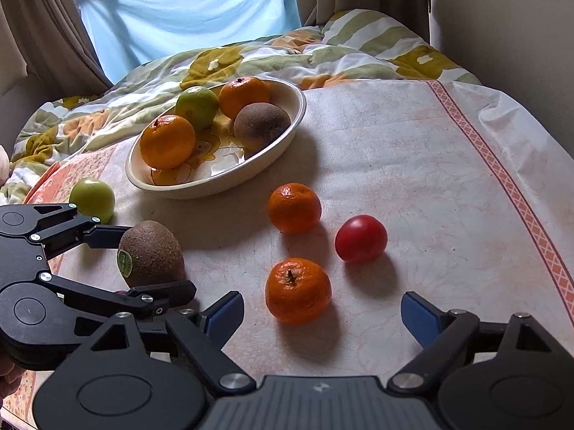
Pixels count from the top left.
### If a robot misplaced the green apple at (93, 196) onto the mandarin at (297, 285)'s location, which direction in the image fixes it, left or right?
left

### Between the mandarin at (297, 285) and the green apple, which has the larger pixel column number, counting from the image's left edge: the mandarin at (297, 285) or the green apple?
the mandarin

